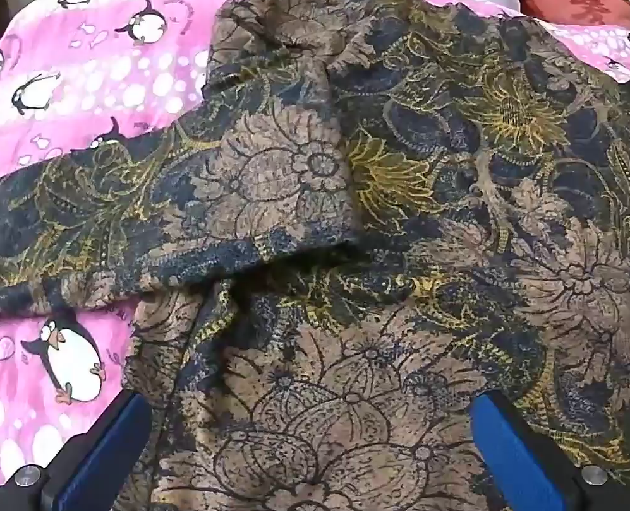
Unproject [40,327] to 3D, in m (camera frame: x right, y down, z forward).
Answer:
(-0.140, 0.034, 0.160)

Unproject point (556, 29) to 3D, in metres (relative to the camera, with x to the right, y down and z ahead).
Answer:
(0.341, -0.328, 0.405)

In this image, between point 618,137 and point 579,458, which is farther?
point 618,137

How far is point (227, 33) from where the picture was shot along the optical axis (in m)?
0.255

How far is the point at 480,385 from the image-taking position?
151 millimetres

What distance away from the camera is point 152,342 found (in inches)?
6.25

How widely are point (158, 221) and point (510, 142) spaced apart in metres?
0.237

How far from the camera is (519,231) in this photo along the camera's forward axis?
20.9 centimetres

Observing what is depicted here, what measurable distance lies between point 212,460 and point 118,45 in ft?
1.047

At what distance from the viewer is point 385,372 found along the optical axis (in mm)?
157

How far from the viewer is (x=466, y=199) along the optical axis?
8.41 inches

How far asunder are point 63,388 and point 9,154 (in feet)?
0.644

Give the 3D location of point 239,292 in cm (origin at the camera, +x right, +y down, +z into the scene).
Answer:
(-3.4, 1.6, 17.2)

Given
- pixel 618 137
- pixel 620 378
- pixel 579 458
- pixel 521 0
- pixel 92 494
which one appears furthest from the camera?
pixel 521 0

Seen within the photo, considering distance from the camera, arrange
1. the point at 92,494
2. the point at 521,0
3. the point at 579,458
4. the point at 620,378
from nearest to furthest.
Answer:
the point at 92,494, the point at 579,458, the point at 620,378, the point at 521,0

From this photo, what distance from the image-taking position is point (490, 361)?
0.513 feet

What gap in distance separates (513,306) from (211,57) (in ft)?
0.846

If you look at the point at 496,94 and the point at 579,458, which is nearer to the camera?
the point at 579,458

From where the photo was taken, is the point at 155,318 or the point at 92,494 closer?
the point at 92,494

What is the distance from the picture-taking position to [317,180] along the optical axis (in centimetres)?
18.3

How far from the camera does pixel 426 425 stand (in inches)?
5.64

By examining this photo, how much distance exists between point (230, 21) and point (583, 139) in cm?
29.4

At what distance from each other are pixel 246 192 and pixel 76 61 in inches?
9.27
